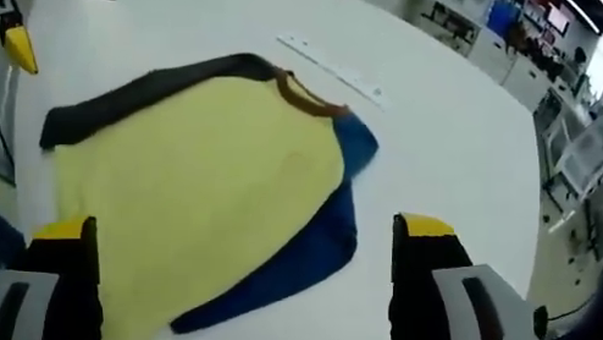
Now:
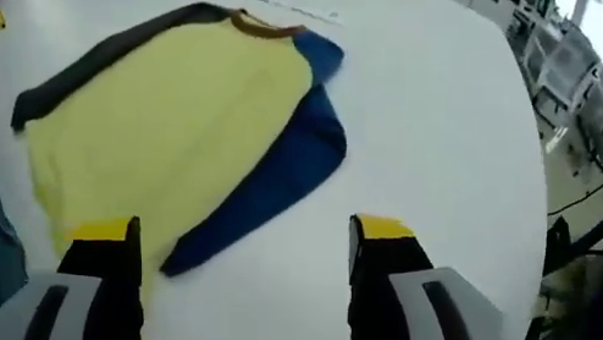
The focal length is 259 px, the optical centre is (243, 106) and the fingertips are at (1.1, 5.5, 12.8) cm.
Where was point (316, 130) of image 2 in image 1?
[333, 232]
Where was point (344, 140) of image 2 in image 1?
[355, 244]
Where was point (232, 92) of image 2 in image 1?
[265, 172]
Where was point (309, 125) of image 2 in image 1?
[328, 225]
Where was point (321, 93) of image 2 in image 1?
[348, 190]
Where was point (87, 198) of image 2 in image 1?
[110, 247]
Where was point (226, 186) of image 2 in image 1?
[240, 271]
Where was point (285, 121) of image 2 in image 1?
[308, 217]
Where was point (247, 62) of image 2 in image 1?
[284, 138]
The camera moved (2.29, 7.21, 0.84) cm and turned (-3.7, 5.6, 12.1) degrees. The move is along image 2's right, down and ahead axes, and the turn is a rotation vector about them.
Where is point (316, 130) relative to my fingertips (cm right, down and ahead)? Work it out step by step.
In image 1: (333, 232)
Lens distortion: too large to triangulate
Depth by eye ≈ 25.2 cm
Right of the camera ≈ 7.3 cm
Down from the camera ≈ 2.4 cm
Offset = (right, down, depth) - fingertips = (7.3, 2.4, 25.2) - (1.1, 5.5, 12.8) = (6.2, -3.1, 12.4) cm
Would the fingertips close on that exact spot? no
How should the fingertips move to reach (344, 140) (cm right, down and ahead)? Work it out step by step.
In image 1: (355, 244)
Lens distortion: too large to triangulate
Depth by eye ≈ 24.0 cm
Right of the camera ≈ 9.9 cm
Down from the camera ≈ 3.3 cm
Offset = (right, down, depth) - fingertips = (9.9, 3.3, 24.0) - (1.1, 5.5, 12.8) = (8.8, -2.2, 11.2) cm
Would the fingertips close on that exact spot? no
